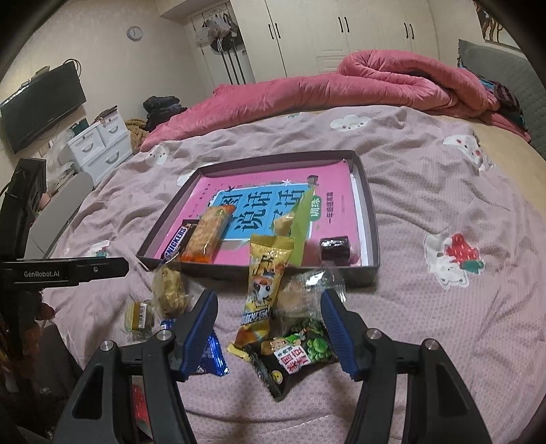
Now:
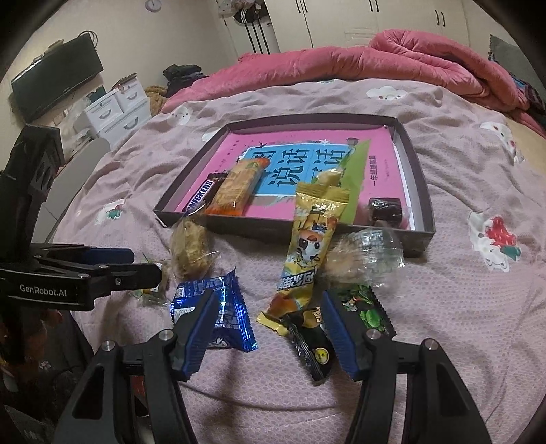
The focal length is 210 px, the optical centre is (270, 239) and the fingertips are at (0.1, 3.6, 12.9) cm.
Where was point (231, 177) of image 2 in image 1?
[201, 225]
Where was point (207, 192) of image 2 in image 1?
[181, 239]
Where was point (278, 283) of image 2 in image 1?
[242, 319]
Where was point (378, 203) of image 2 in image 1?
[327, 242]
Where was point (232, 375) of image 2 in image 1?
[210, 395]
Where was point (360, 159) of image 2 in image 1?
[306, 205]
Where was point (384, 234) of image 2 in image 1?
[326, 274]
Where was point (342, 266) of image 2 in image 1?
[290, 304]
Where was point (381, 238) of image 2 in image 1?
[322, 278]
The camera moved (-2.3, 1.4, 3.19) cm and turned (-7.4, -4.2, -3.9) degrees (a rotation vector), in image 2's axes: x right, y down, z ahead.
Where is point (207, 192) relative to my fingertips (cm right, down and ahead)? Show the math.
Match in image 1: (181, 239)
Lens distortion: too large to triangulate
Estimated depth ≈ 24.3 cm
Right of the camera ≈ -7.7 cm
Down from the camera ≈ -5.7 cm
From the fingertips = (right, down, depth) - fingertips = (-7.7, -5.7, 24.3) - (0.1, 3.6, 12.9) = (-7.8, -9.3, 11.4) cm
Is that point where the fingertips would close? no
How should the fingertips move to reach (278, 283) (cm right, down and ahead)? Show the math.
Match in image 1: (242, 319)
Lens distortion: too large to triangulate
Estimated depth ≈ 15.4 cm
Right of the camera = (x - centre x) * depth / focal length = (278 - 270) * 15.4 / 210 = 0.6 cm
Down from the camera = (y - centre y) * depth / focal length = (283 - 239) * 15.4 / 210 = 3.2 cm
From the fingertips = (right, down, depth) - fingertips = (0.6, 3.2, 15.4) - (0.1, 3.6, 12.9) = (0.5, -0.4, 2.5) cm
Is that point where the fingertips would close? no
